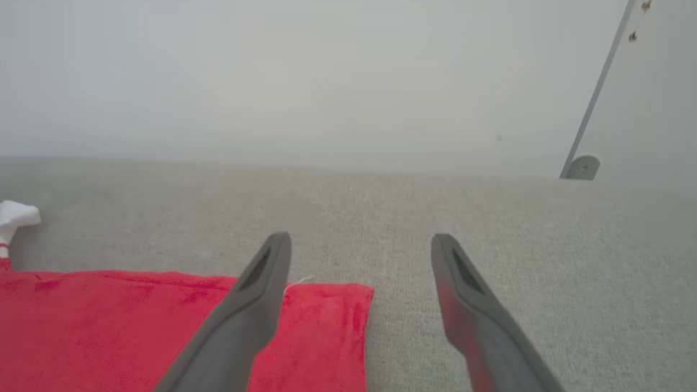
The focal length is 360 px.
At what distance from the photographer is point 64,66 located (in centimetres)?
50.8

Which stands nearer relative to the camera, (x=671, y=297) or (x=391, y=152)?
(x=671, y=297)

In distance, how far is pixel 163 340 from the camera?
0.223 m

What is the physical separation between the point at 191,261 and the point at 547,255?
26.7 centimetres

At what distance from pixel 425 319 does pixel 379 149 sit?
0.345m

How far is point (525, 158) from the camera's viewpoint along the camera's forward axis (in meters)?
0.519

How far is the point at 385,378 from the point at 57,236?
0.957 feet

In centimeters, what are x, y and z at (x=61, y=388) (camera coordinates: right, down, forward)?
(-16.4, 11.0, 20.6)

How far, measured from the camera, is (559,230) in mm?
286

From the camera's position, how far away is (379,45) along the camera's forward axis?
43.8 centimetres

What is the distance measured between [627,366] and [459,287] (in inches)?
7.84

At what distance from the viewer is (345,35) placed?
43.5 cm

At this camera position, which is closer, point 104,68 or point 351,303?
point 351,303

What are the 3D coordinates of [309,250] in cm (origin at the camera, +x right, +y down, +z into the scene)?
(-2.9, 4.2, 27.5)

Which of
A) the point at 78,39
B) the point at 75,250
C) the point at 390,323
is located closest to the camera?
the point at 390,323

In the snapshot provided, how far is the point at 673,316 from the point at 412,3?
1.230 feet

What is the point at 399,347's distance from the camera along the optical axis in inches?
8.48

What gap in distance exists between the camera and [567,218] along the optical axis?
298 millimetres

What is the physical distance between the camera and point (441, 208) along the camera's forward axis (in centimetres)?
30.9

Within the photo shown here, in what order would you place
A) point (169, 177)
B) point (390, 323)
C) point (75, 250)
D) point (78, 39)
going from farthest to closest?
1. point (78, 39)
2. point (169, 177)
3. point (75, 250)
4. point (390, 323)

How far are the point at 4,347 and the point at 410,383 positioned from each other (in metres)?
0.255

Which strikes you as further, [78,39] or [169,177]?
[78,39]

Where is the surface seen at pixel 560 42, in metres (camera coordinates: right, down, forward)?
(0.253, -0.184, 0.409)
